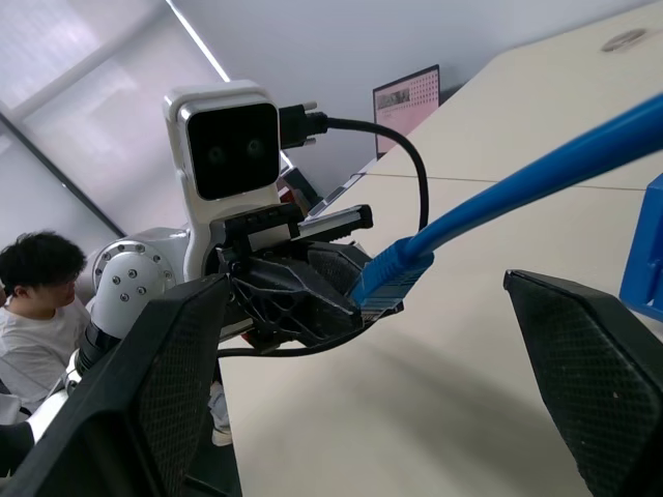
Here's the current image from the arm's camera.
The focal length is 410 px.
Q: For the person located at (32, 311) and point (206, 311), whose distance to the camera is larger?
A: The person located at (32, 311).
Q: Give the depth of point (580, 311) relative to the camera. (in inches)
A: 2.8 in.
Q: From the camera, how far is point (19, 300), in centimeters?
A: 102.9 cm.
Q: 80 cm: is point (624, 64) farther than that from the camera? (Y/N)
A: N.
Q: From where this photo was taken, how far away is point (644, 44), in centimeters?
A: 47.3 cm.
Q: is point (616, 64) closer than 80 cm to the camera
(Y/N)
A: Y.
